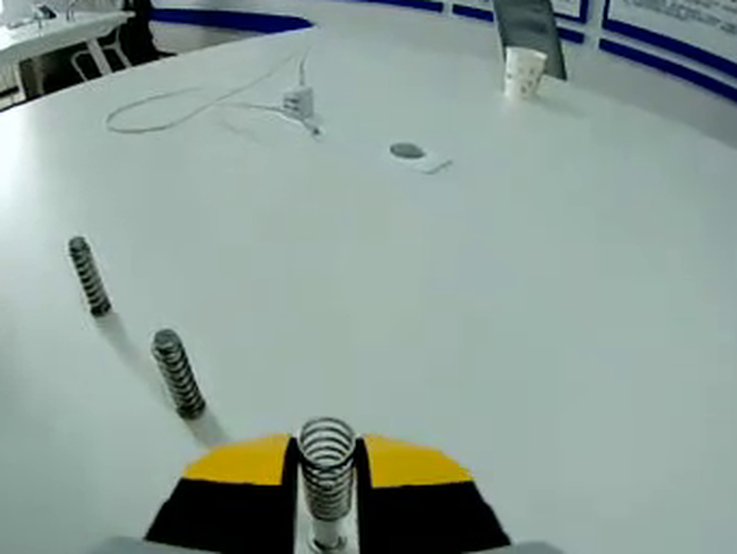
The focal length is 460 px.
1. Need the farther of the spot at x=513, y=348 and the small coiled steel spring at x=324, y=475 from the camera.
the spot at x=513, y=348
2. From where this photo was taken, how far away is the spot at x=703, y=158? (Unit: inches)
23.0 inches
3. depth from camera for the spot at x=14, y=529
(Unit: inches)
5.8 inches
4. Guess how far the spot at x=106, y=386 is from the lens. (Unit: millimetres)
229 millimetres
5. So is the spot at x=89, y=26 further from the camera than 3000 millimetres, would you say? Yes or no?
no
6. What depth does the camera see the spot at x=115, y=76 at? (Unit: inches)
29.2 inches
